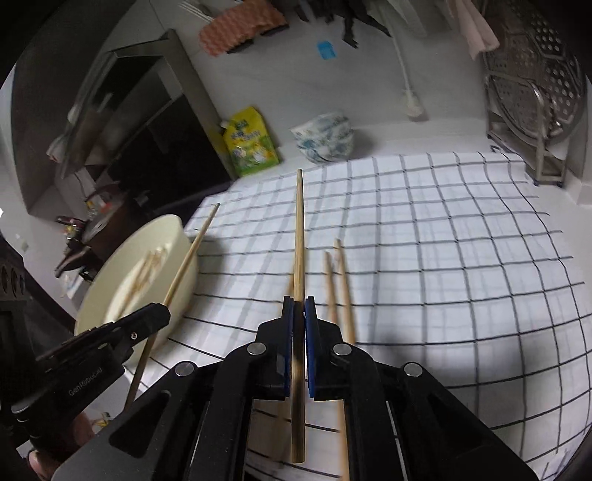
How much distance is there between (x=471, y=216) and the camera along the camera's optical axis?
22.0 centimetres

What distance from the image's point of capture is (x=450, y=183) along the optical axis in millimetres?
275

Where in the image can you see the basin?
[174,229]

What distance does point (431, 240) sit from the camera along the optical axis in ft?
0.741

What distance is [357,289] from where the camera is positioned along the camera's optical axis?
0.222 metres

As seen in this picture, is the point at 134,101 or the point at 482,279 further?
the point at 134,101

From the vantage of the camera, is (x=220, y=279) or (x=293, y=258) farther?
(x=220, y=279)

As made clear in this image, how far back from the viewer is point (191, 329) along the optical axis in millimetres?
261

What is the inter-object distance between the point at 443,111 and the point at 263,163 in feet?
1.547

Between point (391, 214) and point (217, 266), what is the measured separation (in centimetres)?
26.5

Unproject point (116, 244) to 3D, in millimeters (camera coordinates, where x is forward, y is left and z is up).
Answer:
(415, 429, 20)

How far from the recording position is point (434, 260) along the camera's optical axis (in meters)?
0.207

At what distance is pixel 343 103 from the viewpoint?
428 millimetres

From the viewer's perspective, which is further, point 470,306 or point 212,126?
point 212,126

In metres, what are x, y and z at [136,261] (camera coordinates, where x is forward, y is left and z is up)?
(0.417, 0.360, -0.020)

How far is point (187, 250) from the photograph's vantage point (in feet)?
1.009

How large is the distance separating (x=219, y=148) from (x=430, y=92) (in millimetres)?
538

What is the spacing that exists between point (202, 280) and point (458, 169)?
0.438 m
